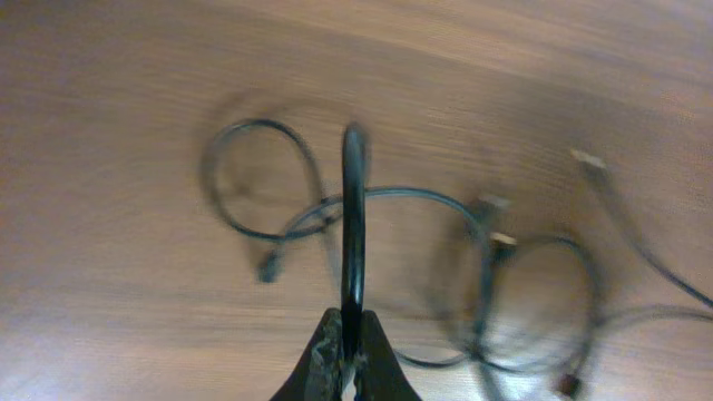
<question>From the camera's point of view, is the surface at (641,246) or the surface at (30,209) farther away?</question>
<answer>the surface at (641,246)</answer>
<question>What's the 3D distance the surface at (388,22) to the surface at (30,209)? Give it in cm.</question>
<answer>32.4 cm</answer>
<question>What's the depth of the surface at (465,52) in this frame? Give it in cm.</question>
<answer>34.1 cm</answer>
